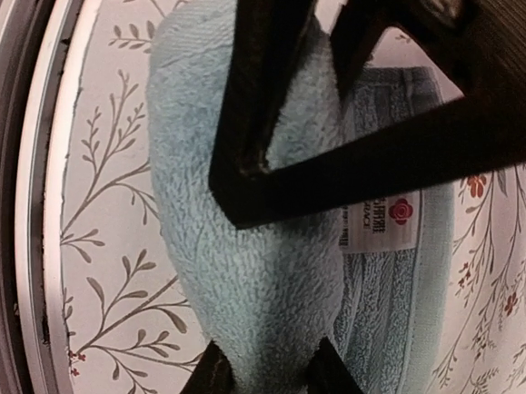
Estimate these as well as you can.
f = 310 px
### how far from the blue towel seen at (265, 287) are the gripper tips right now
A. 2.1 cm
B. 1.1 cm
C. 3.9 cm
C

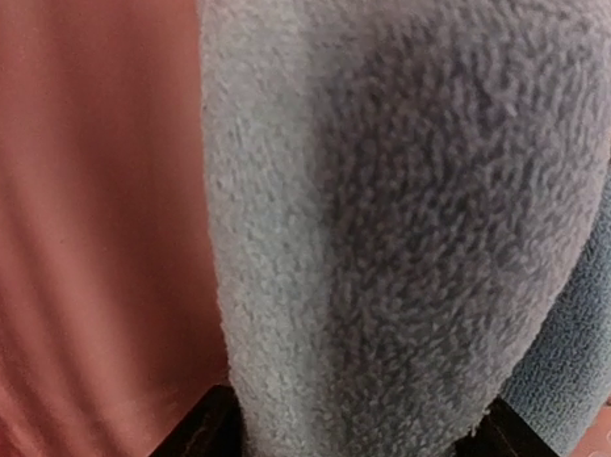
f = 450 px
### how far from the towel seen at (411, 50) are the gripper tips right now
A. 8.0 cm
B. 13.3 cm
A

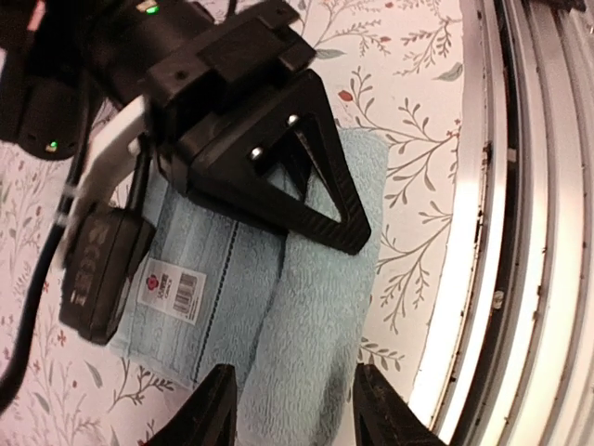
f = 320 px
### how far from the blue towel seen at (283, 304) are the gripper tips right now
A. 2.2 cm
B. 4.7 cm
B

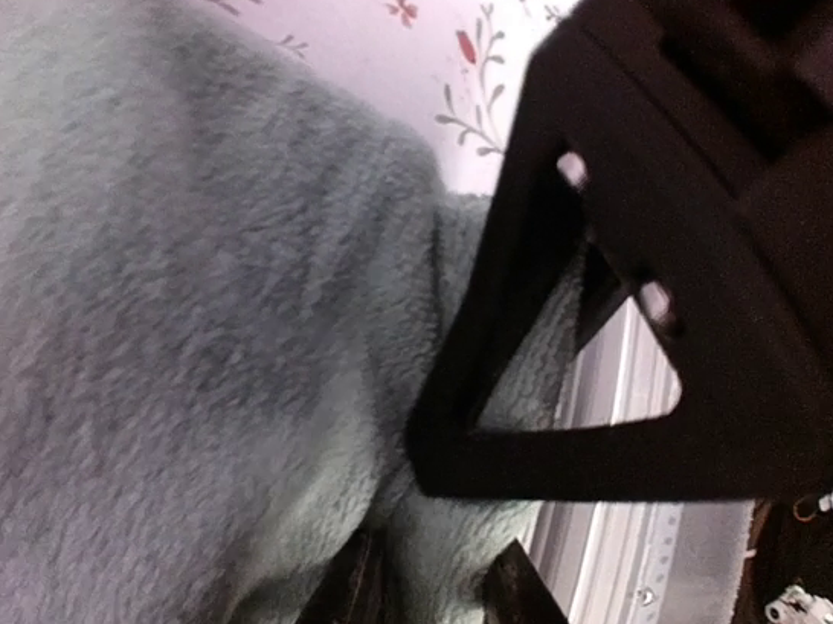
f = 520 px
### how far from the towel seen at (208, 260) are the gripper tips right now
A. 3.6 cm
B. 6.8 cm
B

